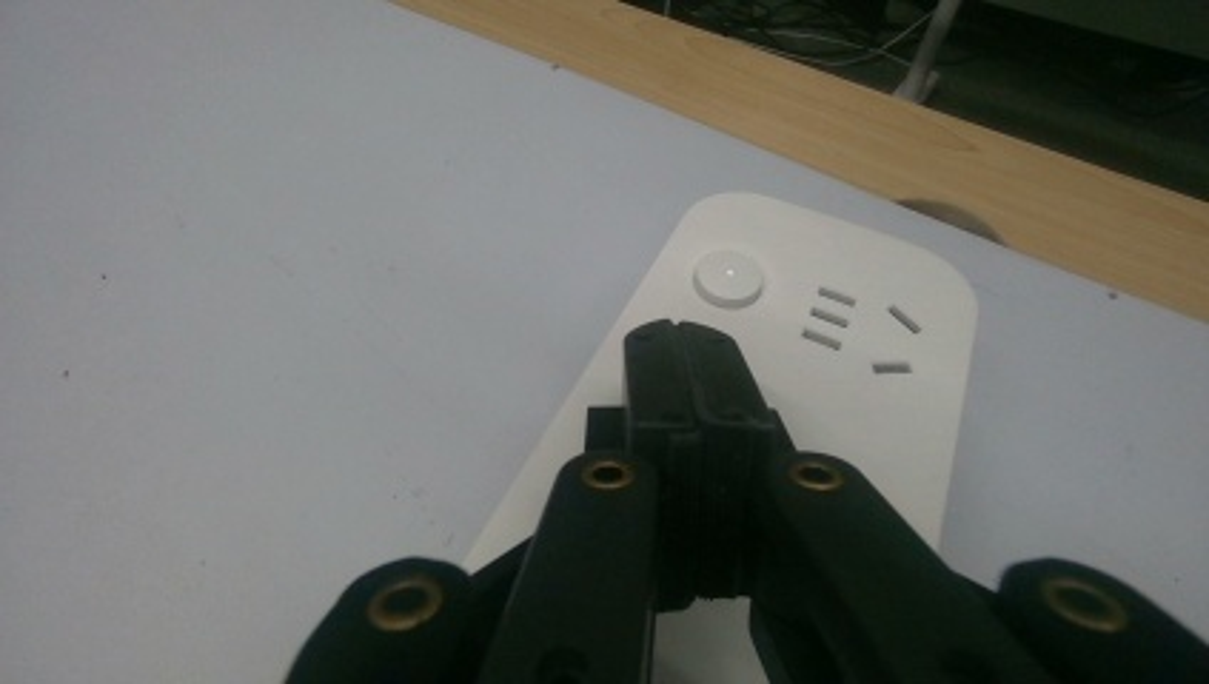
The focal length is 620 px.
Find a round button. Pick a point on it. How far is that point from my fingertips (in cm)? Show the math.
Where the fingertips would meet: at (652, 377), depth ~ 11.2 cm
Round button: at (728, 275), depth ~ 13.2 cm
Ahead = object depth - fingertip depth = 13.2 - 11.2 = 2.0 cm
Right of the fingertips ~ 1.8 cm
Down from the fingertips ~ -2.1 cm
Total distance = sqrt(ahead**2 + right**2 + down**2) = sqrt(2.0**2 + 1.8**2 + (-2.1)**2) = 3.4 cm
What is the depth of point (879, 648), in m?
0.05
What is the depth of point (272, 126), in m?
0.21
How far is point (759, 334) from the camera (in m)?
0.12
